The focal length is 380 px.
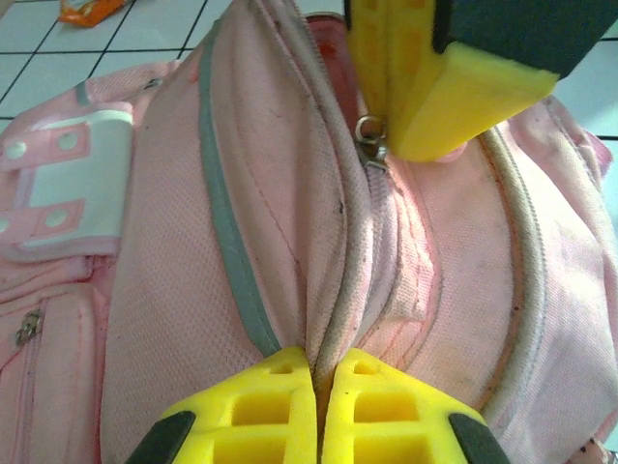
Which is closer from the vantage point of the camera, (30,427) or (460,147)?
(460,147)

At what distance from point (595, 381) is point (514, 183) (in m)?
0.064

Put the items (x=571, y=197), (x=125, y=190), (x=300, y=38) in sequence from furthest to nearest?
(x=125, y=190) > (x=571, y=197) > (x=300, y=38)

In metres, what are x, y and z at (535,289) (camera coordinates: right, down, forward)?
(0.061, 0.015, 0.102)

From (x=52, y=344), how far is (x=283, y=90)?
15.1cm

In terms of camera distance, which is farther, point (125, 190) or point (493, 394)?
point (125, 190)

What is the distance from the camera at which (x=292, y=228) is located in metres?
0.099

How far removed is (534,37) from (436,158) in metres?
0.041

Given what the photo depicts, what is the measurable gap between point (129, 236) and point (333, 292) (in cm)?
9.6

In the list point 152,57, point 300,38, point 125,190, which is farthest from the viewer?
point 152,57

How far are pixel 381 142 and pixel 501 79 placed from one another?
0.033 meters

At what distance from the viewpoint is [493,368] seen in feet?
0.324

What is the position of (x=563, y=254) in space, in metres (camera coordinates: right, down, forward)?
(0.080, 0.007, 0.119)

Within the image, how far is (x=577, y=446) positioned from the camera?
11.6cm

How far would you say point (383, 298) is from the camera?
97mm

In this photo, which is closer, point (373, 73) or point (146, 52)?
point (373, 73)

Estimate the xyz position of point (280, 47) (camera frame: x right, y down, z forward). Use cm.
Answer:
(-0.8, -5.2, 10.9)

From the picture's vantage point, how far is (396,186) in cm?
10.9

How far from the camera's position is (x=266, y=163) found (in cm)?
10.8

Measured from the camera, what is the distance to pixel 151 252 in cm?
13.5

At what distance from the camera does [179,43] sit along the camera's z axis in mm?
405

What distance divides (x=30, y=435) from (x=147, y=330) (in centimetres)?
7.8

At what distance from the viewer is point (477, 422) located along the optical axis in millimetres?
61
